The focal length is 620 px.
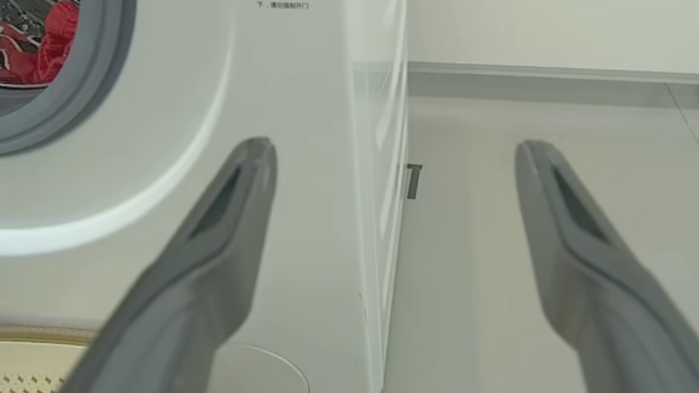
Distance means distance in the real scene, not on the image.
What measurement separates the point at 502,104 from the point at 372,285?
0.670 metres

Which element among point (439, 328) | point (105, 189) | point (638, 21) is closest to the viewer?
point (105, 189)

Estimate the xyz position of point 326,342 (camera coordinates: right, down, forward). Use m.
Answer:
(-0.018, 0.113, 0.487)

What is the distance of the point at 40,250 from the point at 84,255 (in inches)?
1.19

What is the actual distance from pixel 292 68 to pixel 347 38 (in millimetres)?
37

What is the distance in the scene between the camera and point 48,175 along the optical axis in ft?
1.447

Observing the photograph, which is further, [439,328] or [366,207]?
[439,328]

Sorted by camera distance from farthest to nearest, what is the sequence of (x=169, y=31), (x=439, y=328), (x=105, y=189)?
(x=439, y=328) > (x=105, y=189) > (x=169, y=31)

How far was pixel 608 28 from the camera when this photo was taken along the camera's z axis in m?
0.956

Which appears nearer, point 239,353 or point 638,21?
point 239,353

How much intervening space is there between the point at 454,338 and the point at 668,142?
1.760 feet

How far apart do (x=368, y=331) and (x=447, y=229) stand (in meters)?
0.355

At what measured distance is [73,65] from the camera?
375mm

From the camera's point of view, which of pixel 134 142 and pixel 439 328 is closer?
pixel 134 142

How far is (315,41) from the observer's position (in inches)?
13.12

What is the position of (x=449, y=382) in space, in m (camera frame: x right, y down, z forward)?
(0.098, 0.184, 0.621)

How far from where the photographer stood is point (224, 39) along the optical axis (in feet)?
1.135

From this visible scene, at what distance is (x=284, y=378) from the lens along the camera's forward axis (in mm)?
518

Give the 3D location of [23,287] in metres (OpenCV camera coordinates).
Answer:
(-0.251, 0.070, 0.489)

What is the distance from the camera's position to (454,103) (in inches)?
43.06

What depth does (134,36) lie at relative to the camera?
36.5cm

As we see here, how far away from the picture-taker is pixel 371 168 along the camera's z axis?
0.442 meters

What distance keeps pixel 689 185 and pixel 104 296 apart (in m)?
0.767
